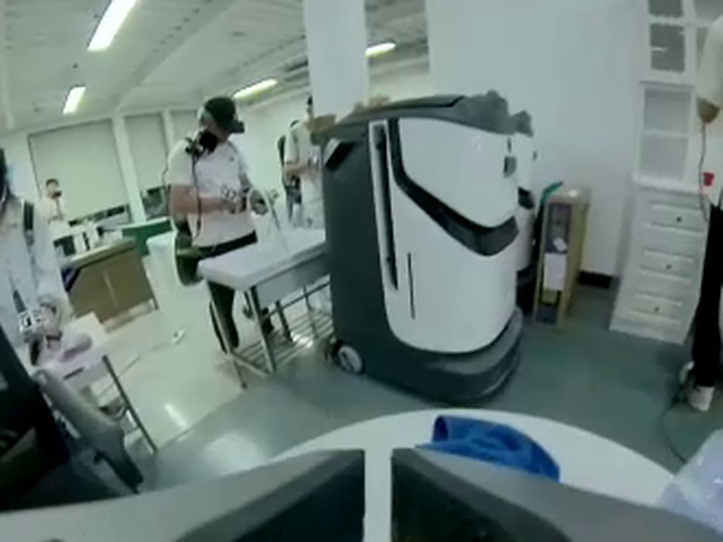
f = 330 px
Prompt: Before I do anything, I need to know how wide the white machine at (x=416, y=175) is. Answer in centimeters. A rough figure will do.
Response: Probably around 66 centimeters.

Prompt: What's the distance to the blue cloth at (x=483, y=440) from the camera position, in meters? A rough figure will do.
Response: It's roughly 0.26 meters from the lens.

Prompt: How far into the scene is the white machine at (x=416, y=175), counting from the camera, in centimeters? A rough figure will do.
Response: 95 centimeters, roughly.

